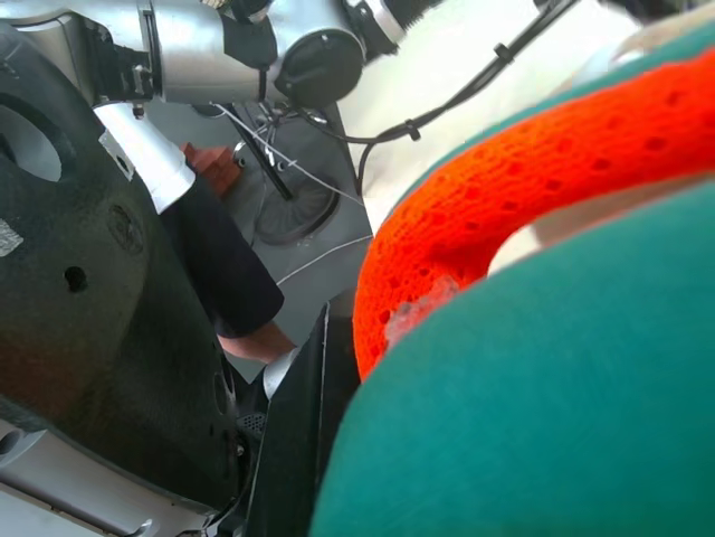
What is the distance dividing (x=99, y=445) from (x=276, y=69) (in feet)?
0.869

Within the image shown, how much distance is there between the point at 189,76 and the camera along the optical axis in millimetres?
305

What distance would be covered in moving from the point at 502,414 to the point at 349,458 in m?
0.021

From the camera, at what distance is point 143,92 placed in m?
0.305

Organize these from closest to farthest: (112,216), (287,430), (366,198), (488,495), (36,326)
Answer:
(488,495)
(287,430)
(36,326)
(112,216)
(366,198)

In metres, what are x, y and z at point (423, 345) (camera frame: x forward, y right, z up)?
(0.054, 0.009, -0.009)

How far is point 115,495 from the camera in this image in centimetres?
17.1

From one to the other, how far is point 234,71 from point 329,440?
12.00 inches

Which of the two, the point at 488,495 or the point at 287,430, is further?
the point at 287,430

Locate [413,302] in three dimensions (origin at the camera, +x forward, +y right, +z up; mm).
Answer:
(64, 9, -5)

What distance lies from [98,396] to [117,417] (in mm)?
17

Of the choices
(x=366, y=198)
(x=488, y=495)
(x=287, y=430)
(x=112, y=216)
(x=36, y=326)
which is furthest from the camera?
(x=366, y=198)

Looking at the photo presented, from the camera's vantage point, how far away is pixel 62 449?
14.5 centimetres

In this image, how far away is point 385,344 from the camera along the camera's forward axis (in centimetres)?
6.5

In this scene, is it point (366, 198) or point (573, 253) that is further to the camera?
point (366, 198)

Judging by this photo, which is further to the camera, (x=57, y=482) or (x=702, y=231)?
(x=57, y=482)

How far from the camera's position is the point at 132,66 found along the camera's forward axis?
0.292 metres

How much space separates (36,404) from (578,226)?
6.05 inches

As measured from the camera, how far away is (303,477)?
0.064 meters

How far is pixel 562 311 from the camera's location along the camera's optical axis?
0.049 m

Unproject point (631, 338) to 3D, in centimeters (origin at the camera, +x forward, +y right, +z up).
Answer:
(4.6, 3.0, -0.7)

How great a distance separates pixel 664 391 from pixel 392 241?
1.40 inches

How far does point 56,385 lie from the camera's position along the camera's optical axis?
0.436ft
